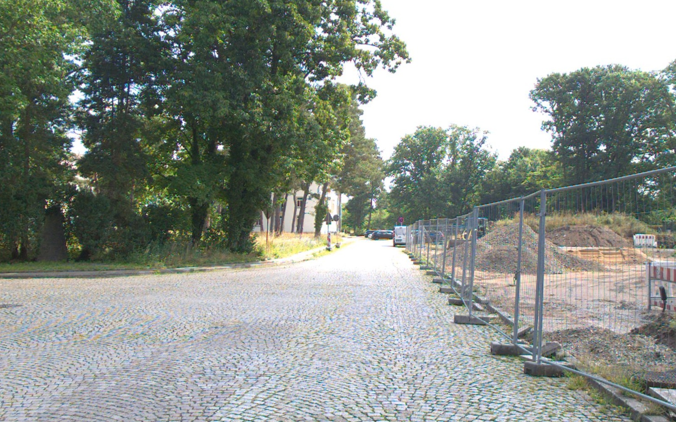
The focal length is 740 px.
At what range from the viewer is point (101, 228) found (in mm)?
31814

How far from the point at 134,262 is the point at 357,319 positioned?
20206 millimetres

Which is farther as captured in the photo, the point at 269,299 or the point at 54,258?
the point at 54,258

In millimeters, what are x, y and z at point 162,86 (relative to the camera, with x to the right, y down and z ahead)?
(-7665, -5157, 32230)

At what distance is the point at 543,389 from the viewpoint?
7248 millimetres

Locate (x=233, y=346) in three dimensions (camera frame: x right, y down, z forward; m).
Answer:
(-1.36, 1.68, 9.55)

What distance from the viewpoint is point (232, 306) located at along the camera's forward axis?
14.5 meters

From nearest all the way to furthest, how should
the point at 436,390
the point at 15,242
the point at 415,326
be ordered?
1. the point at 436,390
2. the point at 415,326
3. the point at 15,242

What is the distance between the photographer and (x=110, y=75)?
3290 centimetres

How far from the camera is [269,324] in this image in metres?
11.6

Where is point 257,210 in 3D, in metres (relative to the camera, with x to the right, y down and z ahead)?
(-4.14, -0.04, 37.88)

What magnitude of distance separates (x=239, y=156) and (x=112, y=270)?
32.9 ft

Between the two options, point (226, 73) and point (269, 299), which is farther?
point (226, 73)

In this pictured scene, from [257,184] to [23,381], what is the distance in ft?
92.3

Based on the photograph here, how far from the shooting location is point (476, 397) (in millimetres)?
6760

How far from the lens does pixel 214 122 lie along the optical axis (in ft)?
109

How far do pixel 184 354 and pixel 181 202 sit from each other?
102ft

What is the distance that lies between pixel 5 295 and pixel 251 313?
759cm

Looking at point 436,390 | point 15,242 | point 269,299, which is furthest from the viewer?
point 15,242

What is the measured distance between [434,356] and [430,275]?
16578 millimetres

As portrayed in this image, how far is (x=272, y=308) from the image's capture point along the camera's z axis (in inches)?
553

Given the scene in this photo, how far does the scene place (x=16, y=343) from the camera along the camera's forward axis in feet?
31.9
